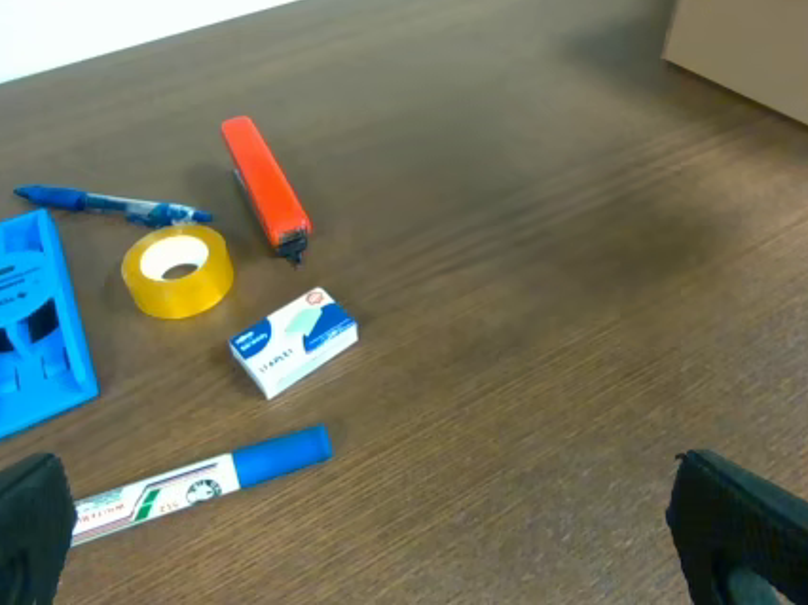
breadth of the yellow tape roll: 5 centimeters
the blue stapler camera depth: 29 centimeters
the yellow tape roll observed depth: 33 centimeters
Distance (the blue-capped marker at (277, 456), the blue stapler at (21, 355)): 14 centimeters
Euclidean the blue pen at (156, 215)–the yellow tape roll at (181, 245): 5 centimeters
